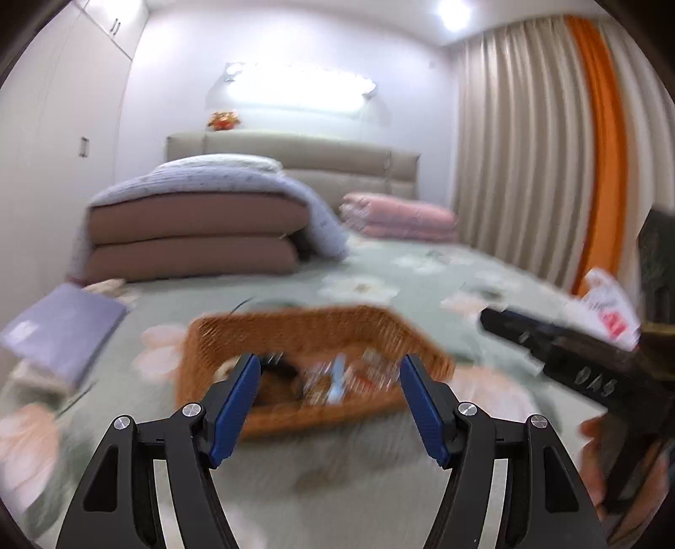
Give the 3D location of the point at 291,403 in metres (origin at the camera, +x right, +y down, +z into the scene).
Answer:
(-0.041, 0.115, 0.241)

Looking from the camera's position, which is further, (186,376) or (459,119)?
(459,119)

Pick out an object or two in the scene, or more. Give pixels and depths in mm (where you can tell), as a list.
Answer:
- brown wicker basket (295, 319): 359 mm
- white bag (607, 308)

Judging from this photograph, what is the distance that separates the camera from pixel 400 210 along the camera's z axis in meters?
1.320

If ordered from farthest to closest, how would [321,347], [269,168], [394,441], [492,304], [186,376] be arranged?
1. [269,168]
2. [492,304]
3. [321,347]
4. [394,441]
5. [186,376]

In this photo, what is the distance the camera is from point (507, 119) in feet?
4.359

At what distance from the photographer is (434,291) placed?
26.49 inches

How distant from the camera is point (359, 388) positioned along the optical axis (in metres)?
0.280

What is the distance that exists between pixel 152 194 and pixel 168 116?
59.12 inches

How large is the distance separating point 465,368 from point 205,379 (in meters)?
0.366

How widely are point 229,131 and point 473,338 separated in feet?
5.891

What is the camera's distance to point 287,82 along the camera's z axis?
1491mm

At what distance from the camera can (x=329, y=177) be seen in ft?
5.554

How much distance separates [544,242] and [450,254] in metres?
0.839

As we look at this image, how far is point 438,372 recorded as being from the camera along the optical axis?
25.8cm

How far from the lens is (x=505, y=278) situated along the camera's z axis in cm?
90.7

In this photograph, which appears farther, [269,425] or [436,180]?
[436,180]

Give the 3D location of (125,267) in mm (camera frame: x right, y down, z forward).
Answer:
(-532, -54, 513)
